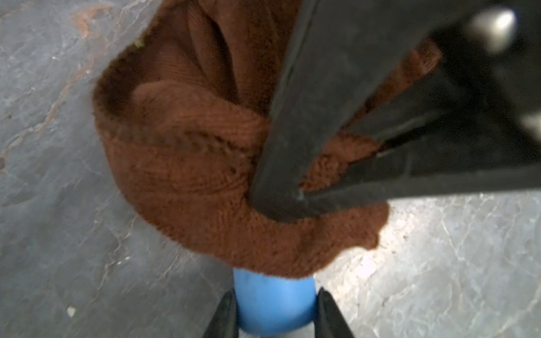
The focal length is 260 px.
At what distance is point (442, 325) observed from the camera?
12.0cm

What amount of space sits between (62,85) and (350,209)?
5.14 inches

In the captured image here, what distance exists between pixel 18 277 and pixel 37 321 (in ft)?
0.058

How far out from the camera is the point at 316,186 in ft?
0.231

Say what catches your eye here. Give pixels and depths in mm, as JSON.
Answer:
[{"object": "brown cloth", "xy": [195, 162], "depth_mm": 70}, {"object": "blue toothpaste tube", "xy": [274, 307], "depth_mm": 82}]

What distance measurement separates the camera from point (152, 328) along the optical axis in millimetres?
109

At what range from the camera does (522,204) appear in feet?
0.428

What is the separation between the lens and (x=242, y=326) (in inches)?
3.35

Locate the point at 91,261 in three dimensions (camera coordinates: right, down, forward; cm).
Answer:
(-7.3, 3.5, 11.0)

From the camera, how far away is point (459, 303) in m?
0.122

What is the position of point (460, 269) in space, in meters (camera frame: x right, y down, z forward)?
(0.089, 0.044, 0.124)

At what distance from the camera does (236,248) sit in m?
0.075

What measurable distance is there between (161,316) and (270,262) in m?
0.064

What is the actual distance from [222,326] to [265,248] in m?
0.024

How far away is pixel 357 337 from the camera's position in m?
0.116

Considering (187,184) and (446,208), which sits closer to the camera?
(187,184)

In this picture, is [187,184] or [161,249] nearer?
[187,184]
